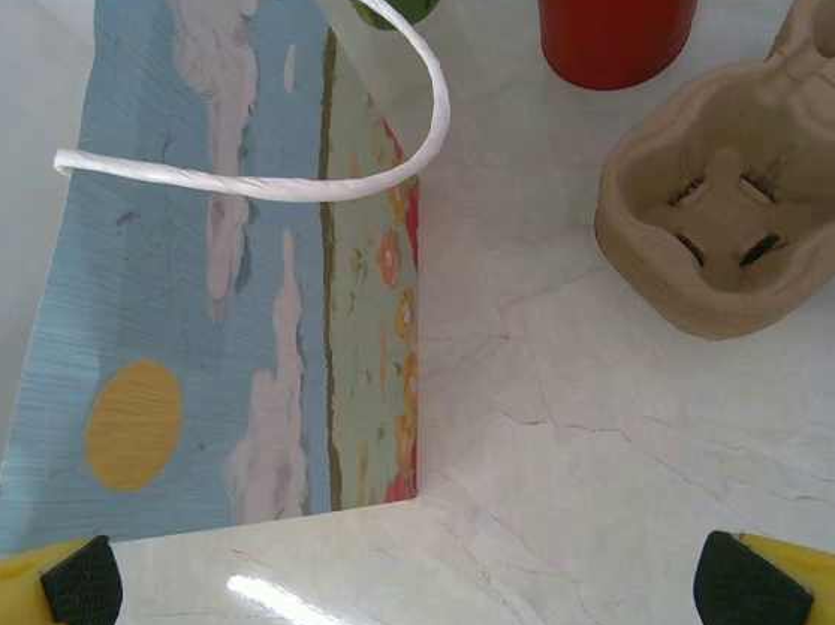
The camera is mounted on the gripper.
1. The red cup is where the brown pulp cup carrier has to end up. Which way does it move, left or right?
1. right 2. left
2
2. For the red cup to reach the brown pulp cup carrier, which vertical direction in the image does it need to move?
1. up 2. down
2
